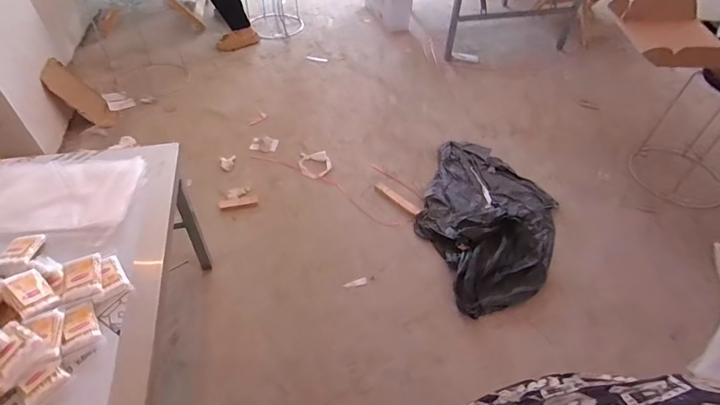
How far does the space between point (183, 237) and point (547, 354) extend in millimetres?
1133

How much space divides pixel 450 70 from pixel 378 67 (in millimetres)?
408

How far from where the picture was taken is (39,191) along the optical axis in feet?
2.624

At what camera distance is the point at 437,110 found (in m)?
1.986

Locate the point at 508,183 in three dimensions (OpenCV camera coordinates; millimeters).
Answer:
(591, -74, 1585)

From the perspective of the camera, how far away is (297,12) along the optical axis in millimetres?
2640

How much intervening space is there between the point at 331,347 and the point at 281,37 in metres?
1.884

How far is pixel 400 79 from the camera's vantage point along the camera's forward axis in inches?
87.65

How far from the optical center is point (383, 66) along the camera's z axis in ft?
7.586

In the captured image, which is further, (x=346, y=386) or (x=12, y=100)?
(x=12, y=100)

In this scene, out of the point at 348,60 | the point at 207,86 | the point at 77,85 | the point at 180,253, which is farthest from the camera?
the point at 348,60

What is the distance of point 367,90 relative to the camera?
7.011 feet

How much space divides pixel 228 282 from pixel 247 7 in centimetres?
204.7

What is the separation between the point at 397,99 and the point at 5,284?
1773mm

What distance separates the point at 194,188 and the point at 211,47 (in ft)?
3.860

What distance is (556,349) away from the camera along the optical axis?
1.149 m

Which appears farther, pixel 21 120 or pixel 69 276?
pixel 21 120

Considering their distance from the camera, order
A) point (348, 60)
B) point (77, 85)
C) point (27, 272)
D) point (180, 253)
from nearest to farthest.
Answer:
point (27, 272) < point (180, 253) < point (77, 85) < point (348, 60)

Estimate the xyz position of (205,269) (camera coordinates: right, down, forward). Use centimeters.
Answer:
(-47.6, 20.6, 122.6)

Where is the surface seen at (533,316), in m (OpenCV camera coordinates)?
(0.521, 0.342, 1.193)

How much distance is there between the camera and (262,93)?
202.3 centimetres

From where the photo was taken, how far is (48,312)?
0.613 m

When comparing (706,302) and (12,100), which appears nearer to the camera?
(706,302)
